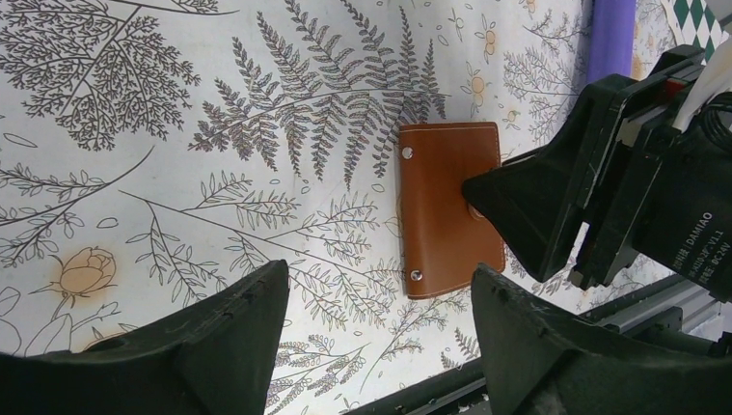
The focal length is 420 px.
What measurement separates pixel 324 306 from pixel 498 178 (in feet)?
0.385

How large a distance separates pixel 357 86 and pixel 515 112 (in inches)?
5.63

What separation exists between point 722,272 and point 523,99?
0.661ft

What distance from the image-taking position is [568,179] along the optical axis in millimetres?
185

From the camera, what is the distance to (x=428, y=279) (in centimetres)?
25.0

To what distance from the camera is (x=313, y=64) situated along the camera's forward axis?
212 millimetres

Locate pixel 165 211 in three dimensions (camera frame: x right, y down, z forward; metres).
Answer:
(-0.084, 0.002, 0.177)

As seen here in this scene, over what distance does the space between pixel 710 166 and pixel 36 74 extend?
0.246 m

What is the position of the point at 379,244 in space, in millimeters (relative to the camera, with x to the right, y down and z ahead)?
(8, 22, 242)

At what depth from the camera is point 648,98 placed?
15.1cm

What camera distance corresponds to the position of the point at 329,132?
21.9 centimetres

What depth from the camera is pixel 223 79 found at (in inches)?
7.37

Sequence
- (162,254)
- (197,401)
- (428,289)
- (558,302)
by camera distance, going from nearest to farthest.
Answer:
(197,401) < (162,254) < (428,289) < (558,302)

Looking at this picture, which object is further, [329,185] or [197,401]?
[329,185]

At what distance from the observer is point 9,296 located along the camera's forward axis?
0.490ft

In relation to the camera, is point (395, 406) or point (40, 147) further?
point (395, 406)

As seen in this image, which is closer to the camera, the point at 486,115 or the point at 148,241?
the point at 148,241

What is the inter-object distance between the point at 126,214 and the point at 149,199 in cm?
1.0

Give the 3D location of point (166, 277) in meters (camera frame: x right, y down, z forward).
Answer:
(-0.085, 0.030, 0.178)

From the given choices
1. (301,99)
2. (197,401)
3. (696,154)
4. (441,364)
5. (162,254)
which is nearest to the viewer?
(197,401)

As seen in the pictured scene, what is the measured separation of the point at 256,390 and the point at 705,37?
69.7 centimetres

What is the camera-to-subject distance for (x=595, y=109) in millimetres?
150

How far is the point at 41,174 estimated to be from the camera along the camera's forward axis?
153mm
